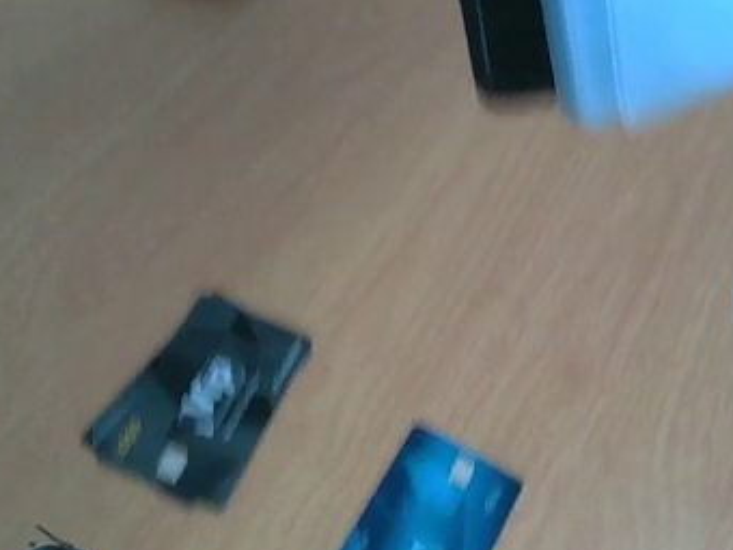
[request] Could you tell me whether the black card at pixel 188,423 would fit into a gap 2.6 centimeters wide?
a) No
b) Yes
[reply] a
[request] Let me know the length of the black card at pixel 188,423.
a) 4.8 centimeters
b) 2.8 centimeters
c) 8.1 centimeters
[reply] c
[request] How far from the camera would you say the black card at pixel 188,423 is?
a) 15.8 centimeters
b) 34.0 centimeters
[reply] b
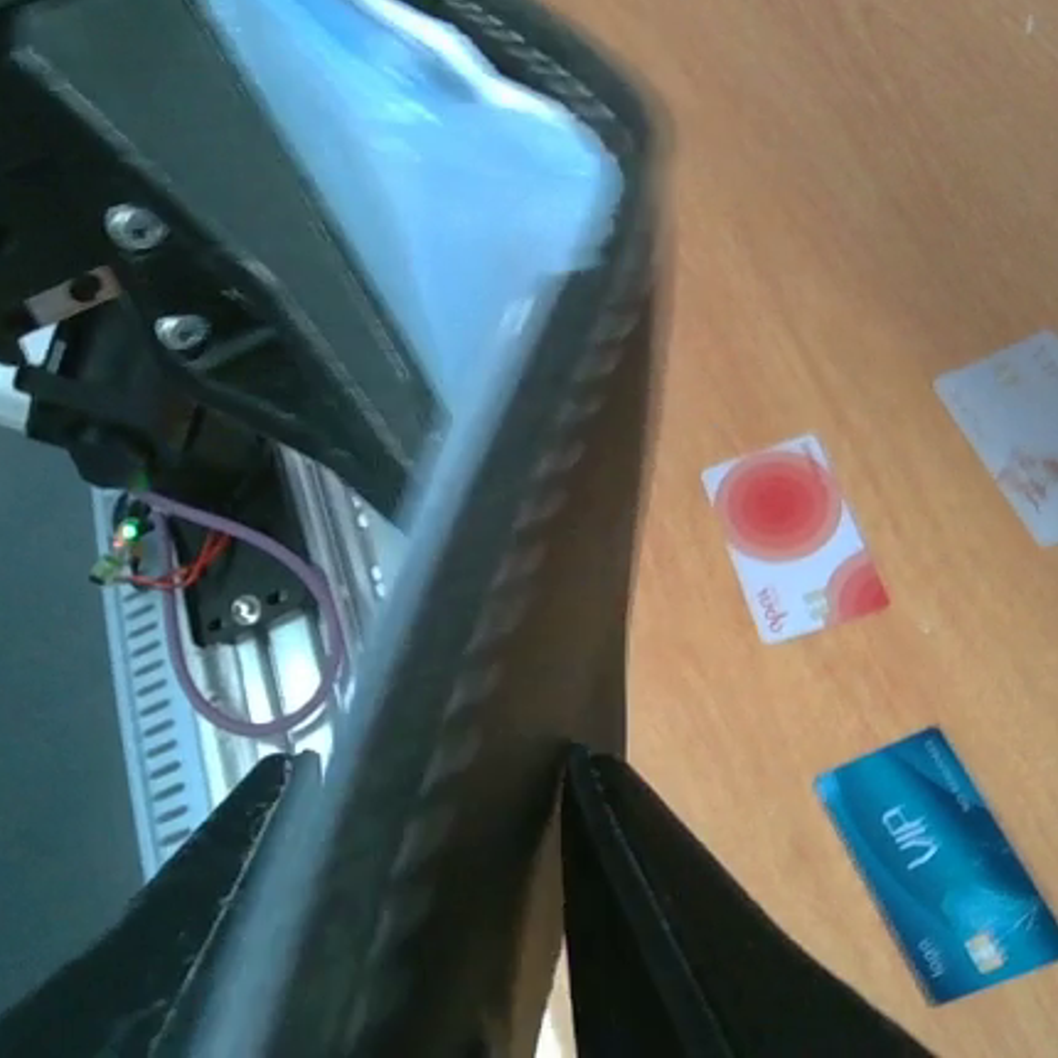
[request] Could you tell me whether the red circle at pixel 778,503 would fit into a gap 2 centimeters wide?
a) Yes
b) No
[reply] b
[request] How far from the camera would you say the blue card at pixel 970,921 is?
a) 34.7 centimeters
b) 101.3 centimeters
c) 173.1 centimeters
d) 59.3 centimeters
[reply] a
